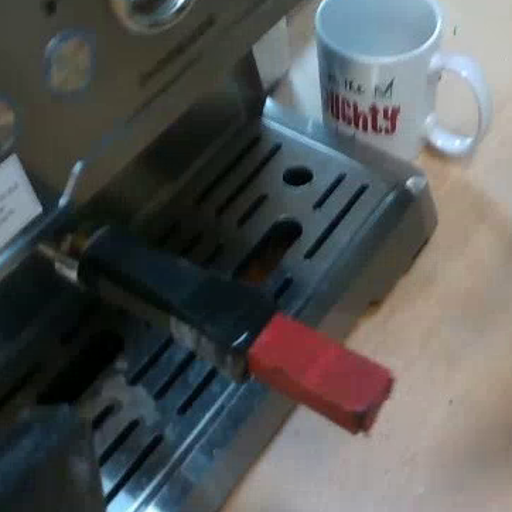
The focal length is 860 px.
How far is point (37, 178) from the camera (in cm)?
25.6
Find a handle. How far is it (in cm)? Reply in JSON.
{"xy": [176, 292], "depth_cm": 29.3}
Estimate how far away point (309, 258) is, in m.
0.480
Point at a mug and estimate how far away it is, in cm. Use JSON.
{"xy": [376, 65], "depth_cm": 52.2}
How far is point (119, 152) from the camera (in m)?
0.283
